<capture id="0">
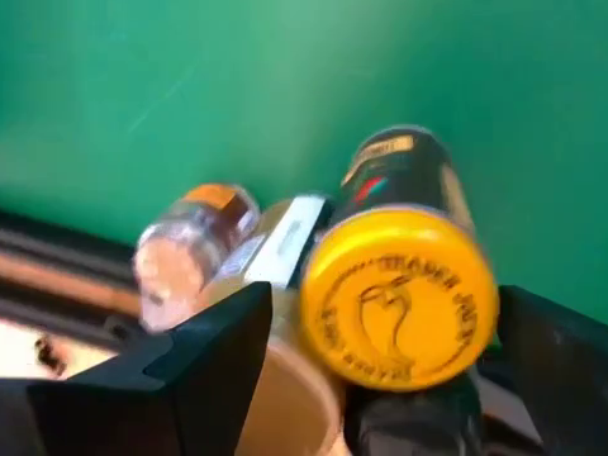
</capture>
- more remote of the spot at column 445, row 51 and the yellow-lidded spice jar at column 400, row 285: the spot at column 445, row 51
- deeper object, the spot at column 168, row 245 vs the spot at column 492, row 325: the spot at column 168, row 245
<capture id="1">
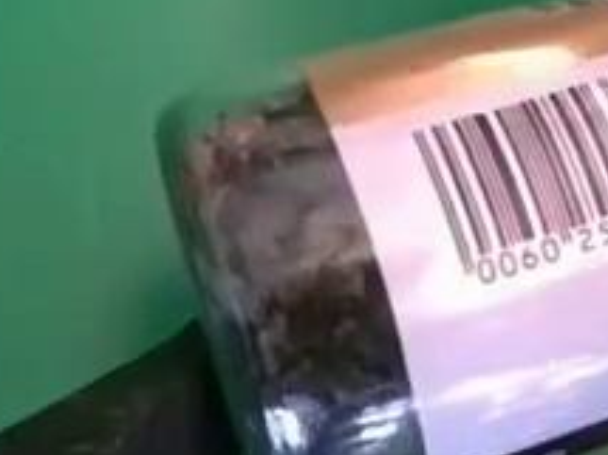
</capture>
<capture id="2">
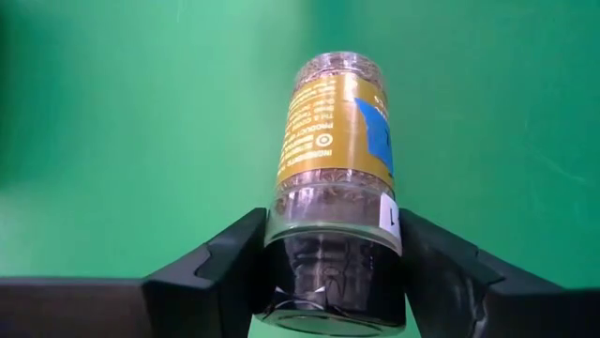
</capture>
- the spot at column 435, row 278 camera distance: 7.7 cm
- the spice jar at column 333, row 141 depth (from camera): 9.6 cm
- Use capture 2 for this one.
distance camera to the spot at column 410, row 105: 21.0 cm
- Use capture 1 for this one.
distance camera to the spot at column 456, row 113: 9.3 cm
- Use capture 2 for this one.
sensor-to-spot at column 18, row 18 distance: 24.0 cm
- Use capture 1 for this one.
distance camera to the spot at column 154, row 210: 15.6 cm
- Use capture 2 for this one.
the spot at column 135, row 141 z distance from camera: 22.8 cm
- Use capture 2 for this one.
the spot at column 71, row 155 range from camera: 23.3 cm
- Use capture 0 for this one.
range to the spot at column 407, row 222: 9.4 cm
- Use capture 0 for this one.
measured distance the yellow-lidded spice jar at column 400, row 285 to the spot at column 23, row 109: 25.2 cm
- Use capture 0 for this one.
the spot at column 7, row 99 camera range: 24.6 cm
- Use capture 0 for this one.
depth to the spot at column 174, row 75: 22.1 cm
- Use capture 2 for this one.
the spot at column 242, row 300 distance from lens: 8.0 cm
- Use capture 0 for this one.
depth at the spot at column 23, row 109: 24.7 cm
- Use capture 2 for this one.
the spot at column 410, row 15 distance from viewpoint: 21.2 cm
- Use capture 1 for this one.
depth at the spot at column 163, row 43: 17.0 cm
